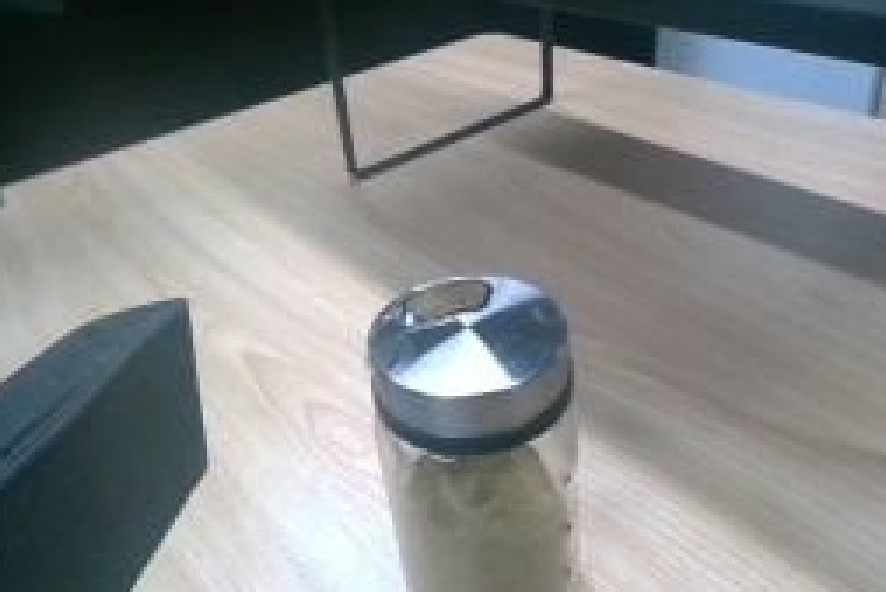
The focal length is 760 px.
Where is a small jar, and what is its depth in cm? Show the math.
Position in the image: (467, 338)
Edge pixels: (384, 472), (576, 452)
Size in pixels = sqrt((576 - 384)**2 + (472 - 452)**2) = 193 px
True size ~ 6.8 cm
Depth = focal length * true size / size in pixels = 760 * 6.8 / 193 = 26.8 cm
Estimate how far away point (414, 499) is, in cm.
25.3
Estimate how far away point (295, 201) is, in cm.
66.0
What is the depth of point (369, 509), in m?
0.360
